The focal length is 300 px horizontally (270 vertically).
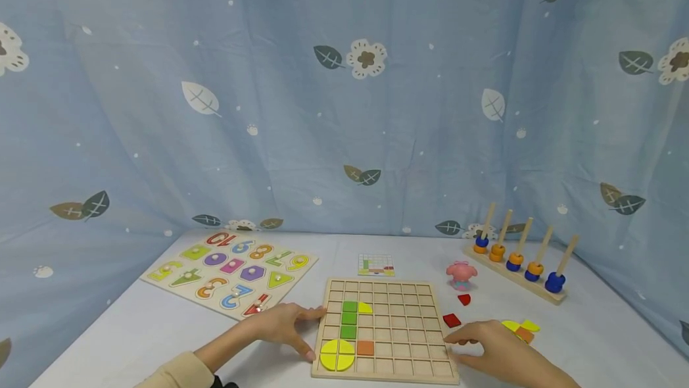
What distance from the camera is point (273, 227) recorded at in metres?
0.806

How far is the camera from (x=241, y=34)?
1.960 ft

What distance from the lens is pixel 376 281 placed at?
25.15 inches

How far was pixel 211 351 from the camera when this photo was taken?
385mm

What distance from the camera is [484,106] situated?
0.636 m

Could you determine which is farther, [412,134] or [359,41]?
[412,134]

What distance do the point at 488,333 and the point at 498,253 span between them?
1.059 feet

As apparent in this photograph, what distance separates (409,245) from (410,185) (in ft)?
0.562

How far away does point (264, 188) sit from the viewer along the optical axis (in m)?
0.737

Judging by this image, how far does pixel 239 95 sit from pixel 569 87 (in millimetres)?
697

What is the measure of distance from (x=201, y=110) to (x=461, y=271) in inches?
25.73

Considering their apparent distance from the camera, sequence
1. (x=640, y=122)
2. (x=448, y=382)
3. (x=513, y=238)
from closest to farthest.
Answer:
(x=448, y=382)
(x=640, y=122)
(x=513, y=238)

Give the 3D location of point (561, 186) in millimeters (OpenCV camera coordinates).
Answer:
(512, -20, 698)

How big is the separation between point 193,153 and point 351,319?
1.643ft

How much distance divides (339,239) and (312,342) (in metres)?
0.324

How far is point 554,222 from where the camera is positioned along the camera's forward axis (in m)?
0.739

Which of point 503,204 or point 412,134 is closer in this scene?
point 412,134

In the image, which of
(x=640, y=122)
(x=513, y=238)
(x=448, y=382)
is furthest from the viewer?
(x=513, y=238)

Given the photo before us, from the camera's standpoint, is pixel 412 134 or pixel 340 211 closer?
pixel 412 134

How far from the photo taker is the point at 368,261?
70.5 cm

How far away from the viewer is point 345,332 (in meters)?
0.517

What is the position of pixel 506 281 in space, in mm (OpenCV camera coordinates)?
(343, 205, 634)

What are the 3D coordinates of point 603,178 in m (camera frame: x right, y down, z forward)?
(0.540, -0.035, 0.613)
